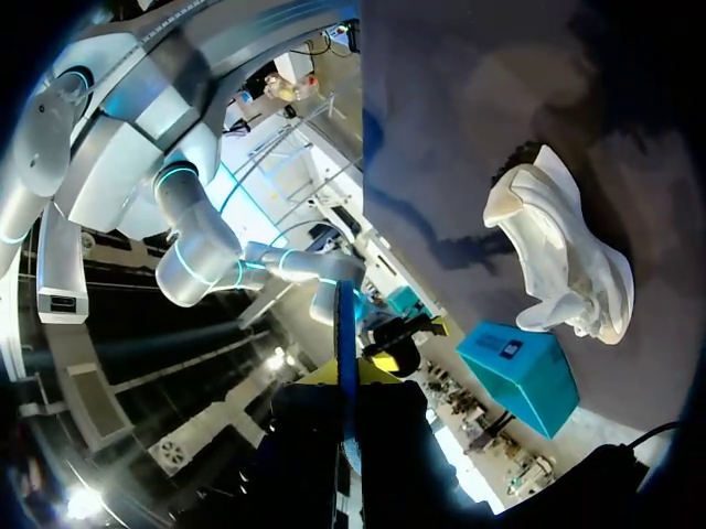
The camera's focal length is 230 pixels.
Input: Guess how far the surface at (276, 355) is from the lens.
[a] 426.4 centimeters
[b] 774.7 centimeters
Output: [b] 774.7 centimeters
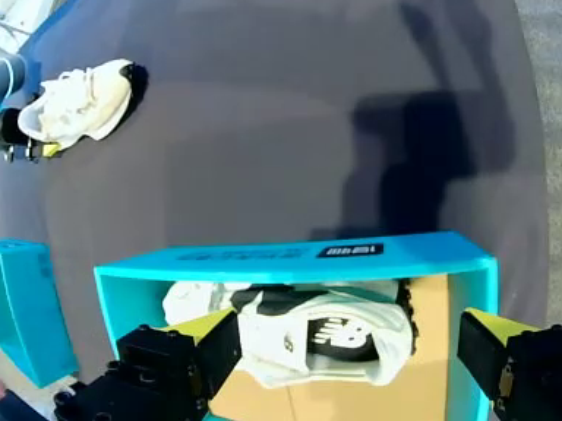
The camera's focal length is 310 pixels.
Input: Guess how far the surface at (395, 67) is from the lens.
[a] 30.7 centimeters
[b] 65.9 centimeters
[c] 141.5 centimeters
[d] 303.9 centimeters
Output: [a] 30.7 centimeters
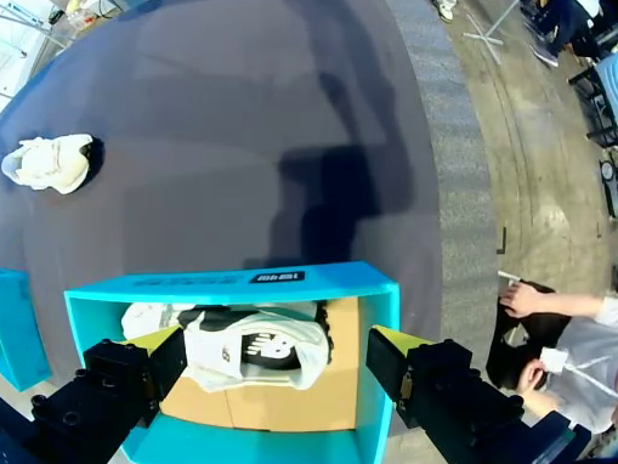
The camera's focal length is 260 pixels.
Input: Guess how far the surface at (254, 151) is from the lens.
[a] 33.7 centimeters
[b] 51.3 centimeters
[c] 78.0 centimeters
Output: [a] 33.7 centimeters
